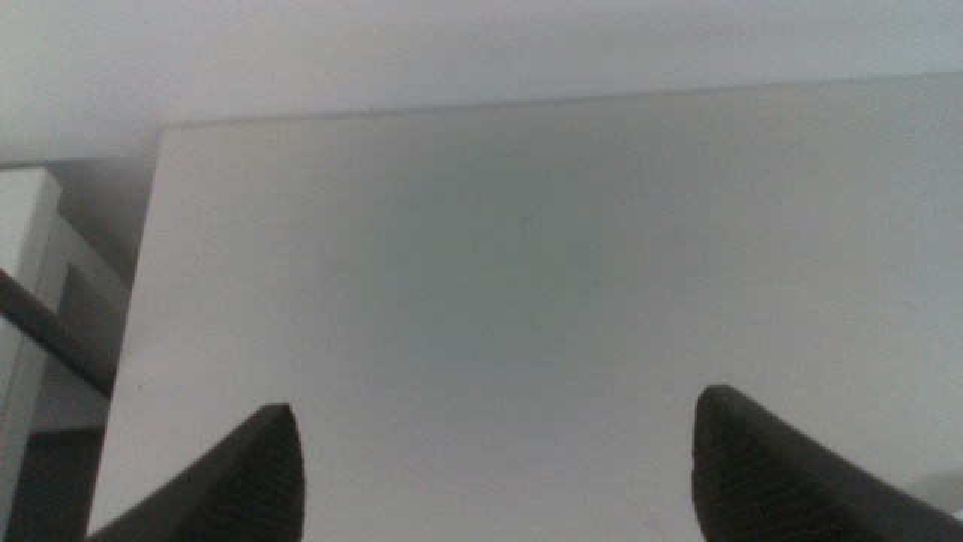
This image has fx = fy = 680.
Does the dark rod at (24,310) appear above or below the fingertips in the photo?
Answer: Above.
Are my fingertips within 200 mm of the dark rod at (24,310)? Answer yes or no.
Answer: No.
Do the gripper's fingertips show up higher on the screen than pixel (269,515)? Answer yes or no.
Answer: Yes.
